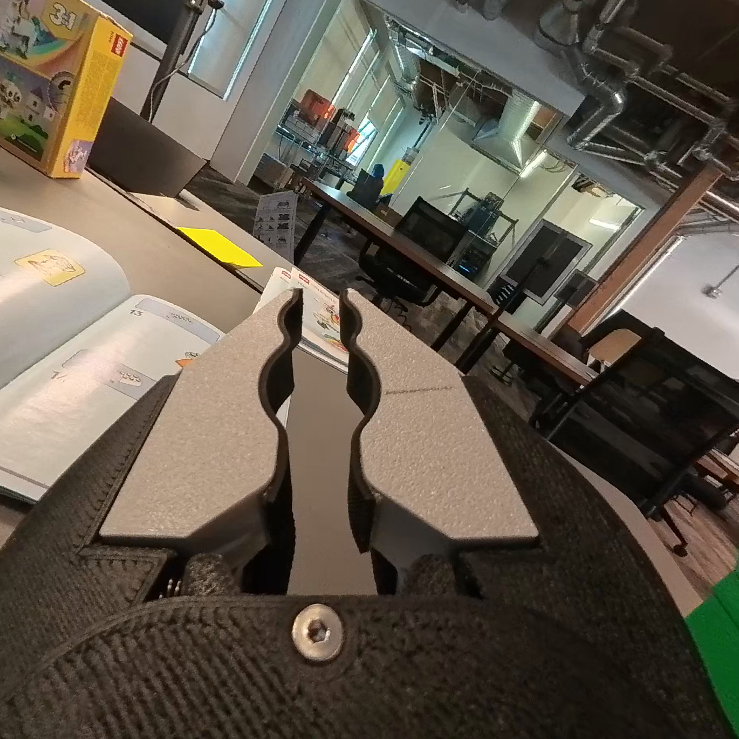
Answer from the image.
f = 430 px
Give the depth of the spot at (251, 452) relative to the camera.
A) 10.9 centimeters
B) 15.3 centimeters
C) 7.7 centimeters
C) 7.7 centimeters
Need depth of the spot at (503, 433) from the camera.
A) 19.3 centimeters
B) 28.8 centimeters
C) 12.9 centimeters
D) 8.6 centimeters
D) 8.6 centimeters
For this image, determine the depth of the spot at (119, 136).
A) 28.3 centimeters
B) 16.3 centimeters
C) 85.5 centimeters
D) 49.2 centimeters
D) 49.2 centimeters
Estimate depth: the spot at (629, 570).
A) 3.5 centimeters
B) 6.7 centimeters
B) 6.7 centimeters
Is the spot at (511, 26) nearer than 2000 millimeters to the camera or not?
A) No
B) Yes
A) No
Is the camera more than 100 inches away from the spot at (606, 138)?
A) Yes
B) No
A) Yes
